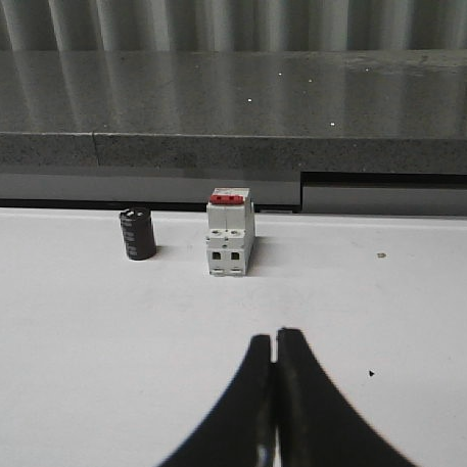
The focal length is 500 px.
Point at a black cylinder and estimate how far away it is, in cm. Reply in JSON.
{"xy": [136, 219], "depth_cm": 48.5}
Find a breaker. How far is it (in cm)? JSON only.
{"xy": [231, 219], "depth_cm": 46.1}
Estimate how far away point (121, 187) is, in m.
0.591
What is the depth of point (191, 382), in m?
0.357
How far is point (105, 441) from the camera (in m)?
0.314
